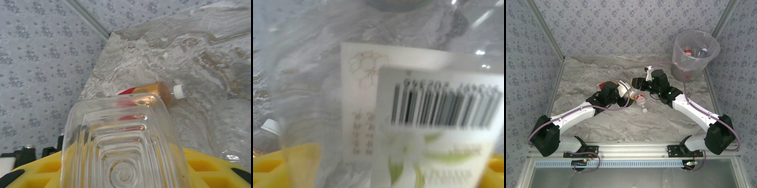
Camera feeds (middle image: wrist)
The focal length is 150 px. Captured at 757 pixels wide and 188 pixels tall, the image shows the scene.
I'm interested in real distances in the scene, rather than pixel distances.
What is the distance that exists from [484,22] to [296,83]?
1.586 feet

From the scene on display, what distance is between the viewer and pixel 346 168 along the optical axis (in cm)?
23.4

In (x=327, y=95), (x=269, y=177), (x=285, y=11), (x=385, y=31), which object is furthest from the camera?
(x=285, y=11)

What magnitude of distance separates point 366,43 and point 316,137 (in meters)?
0.241

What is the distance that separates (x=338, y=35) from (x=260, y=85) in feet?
0.690

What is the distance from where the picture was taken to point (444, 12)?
0.428m

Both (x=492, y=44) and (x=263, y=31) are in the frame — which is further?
(x=263, y=31)

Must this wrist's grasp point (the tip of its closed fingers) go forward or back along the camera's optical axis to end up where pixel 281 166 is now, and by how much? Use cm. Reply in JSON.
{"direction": "back", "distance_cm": 1.8}

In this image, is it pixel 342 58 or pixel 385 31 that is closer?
pixel 342 58

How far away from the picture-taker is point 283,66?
1.138ft

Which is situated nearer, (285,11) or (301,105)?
(301,105)

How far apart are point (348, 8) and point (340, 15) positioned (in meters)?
0.039

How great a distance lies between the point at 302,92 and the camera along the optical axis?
0.308 m

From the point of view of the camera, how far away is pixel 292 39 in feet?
1.289

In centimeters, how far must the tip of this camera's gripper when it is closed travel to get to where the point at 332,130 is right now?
19.4

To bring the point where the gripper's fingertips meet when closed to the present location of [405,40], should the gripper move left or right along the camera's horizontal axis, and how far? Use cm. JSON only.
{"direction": "right", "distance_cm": 6.1}

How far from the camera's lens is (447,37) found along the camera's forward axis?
14.76 inches

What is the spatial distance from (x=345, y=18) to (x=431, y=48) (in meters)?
0.252

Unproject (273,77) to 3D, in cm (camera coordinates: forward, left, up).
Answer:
(33.1, 23.2, 3.6)

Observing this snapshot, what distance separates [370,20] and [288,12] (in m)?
0.250

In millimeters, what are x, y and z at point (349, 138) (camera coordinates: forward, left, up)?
(257, 52, -75)

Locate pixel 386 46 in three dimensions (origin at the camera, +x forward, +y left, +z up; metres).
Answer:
(0.367, -0.015, 0.115)

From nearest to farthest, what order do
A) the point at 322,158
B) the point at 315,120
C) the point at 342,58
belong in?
the point at 322,158 → the point at 315,120 → the point at 342,58

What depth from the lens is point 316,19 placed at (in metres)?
0.436

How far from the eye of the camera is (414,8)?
1.436 ft

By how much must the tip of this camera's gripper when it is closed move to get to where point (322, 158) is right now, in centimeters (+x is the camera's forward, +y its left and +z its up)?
(15.0, 9.4, -6.7)

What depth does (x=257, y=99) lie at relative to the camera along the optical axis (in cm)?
30.4
